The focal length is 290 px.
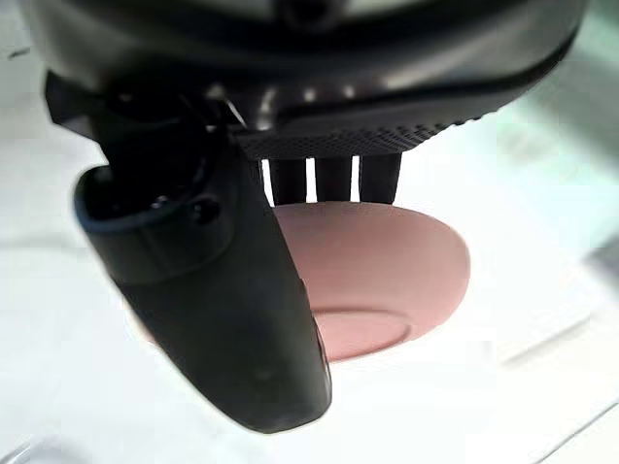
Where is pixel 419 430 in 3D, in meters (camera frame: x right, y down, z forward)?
(0.191, 0.347, 0.504)

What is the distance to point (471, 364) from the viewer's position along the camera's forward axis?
55.9cm

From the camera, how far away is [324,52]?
0.044m

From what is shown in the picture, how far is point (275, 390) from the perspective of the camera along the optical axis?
0.066 metres

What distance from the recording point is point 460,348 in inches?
22.73

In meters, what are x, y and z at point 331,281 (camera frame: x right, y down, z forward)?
(0.007, 0.016, 0.098)

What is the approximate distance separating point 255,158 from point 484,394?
2.109 ft

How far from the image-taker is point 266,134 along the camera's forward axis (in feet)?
0.208

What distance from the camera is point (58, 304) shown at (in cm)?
48.4

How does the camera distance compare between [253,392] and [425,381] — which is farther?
[425,381]

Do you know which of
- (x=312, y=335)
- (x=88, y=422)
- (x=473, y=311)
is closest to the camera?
(x=312, y=335)

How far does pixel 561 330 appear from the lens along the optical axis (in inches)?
22.69

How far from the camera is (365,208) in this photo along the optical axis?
0.313 ft

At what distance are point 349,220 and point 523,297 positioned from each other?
2.356 feet

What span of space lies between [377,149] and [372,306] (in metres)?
0.070

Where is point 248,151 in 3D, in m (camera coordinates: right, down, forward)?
(-0.015, -0.020, 0.073)

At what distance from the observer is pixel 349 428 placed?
20.24 inches

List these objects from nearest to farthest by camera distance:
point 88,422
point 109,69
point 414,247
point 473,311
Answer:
1. point 109,69
2. point 414,247
3. point 88,422
4. point 473,311

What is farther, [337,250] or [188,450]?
[188,450]

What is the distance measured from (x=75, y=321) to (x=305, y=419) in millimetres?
563

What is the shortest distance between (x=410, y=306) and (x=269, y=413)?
0.083 meters

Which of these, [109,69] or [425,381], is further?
[425,381]

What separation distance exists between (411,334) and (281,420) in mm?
98
